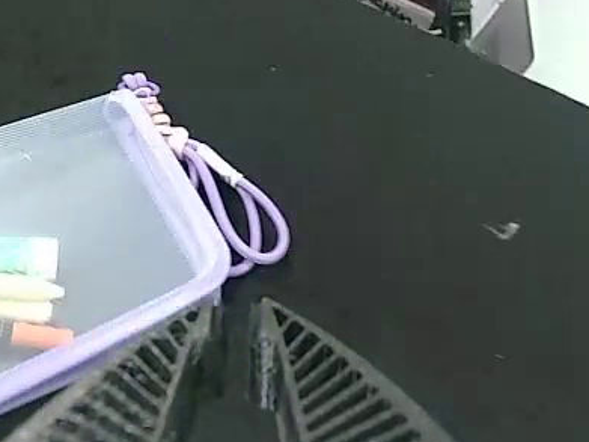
(1) Can you tell if point <279, 236> is closer to the camera than point <549, 150>? (yes/no)
Solution: yes
(2) Can you tell if point <216, 41> is closer to the camera than point <172, 281>? (yes/no)
Solution: no
(3) Straight-line distance, point <279, 236> to point <77, 138> in inches? No need to be exact.
Solution: approx. 5 inches
(4) I need to know if point <77, 138> is closer than 9 inches to the camera. (yes/no)
Solution: no
